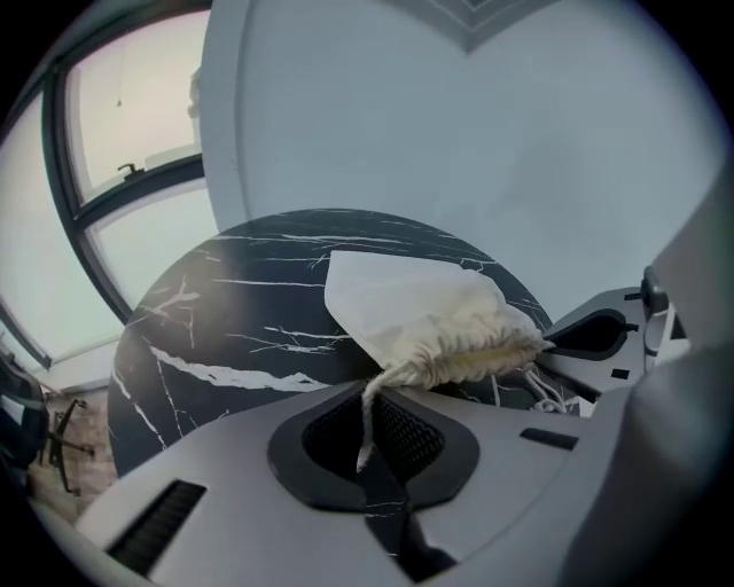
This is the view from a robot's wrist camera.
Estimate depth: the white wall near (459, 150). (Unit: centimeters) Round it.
64 centimeters
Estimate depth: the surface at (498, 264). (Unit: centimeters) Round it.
40 centimeters
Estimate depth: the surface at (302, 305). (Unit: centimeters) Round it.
22 centimeters
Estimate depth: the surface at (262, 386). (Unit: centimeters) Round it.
14 centimeters
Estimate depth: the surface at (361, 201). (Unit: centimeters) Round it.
70 centimeters
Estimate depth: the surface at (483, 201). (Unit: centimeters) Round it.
64 centimeters
